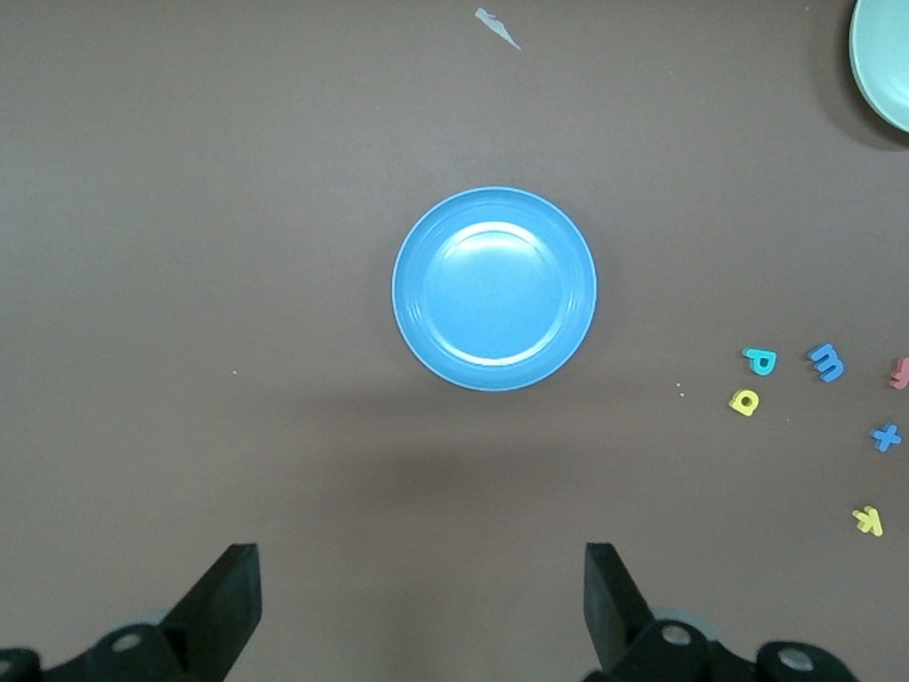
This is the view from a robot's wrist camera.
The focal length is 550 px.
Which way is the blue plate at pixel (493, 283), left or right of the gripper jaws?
right
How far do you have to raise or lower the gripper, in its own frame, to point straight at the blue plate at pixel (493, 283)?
It's 0.091 metres up.
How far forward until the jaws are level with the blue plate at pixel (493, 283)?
0.395 metres from the fingertips.
